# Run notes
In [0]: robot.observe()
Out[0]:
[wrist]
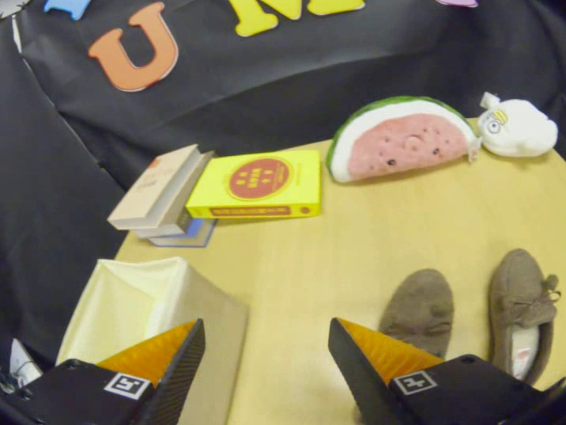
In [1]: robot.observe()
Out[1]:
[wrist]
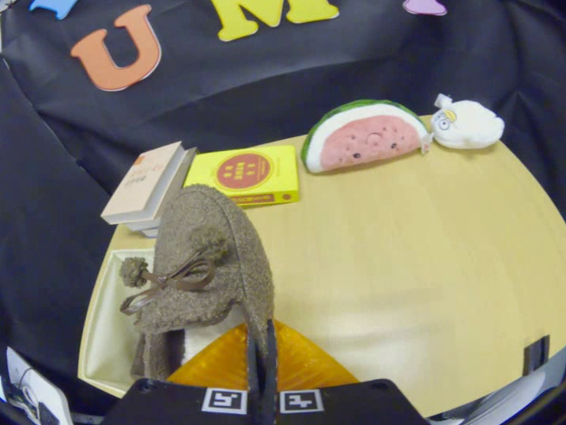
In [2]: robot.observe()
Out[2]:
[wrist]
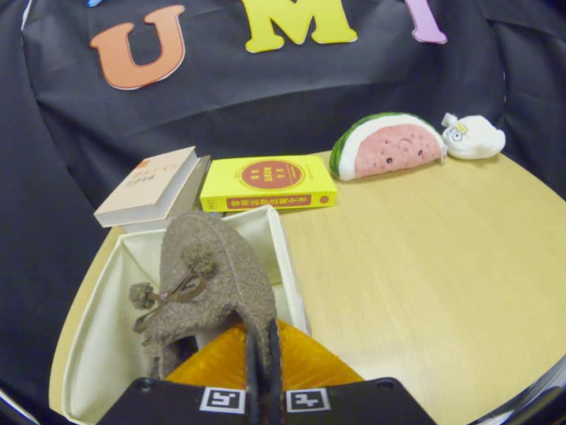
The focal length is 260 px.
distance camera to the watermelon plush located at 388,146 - 20.1 inches
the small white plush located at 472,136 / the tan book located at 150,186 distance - 31.6 inches
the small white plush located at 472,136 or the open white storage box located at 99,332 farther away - the small white plush
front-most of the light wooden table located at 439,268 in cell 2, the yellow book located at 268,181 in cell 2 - the light wooden table
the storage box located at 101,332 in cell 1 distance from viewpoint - 11.0 inches
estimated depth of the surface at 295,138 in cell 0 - 29.8 inches
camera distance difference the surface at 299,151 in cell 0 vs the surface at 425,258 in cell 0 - 8.9 inches
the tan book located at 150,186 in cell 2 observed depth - 18.2 inches
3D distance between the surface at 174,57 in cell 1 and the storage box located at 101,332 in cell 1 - 32.7 inches
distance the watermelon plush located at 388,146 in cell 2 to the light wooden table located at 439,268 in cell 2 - 12.7 inches
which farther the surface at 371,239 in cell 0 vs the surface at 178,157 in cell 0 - the surface at 178,157 in cell 0
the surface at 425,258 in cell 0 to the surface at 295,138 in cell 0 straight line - 22.4 inches
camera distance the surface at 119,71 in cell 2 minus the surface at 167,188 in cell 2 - 4.7 inches
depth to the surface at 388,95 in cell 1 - 27.9 inches
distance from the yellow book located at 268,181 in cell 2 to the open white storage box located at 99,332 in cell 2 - 16.6 inches
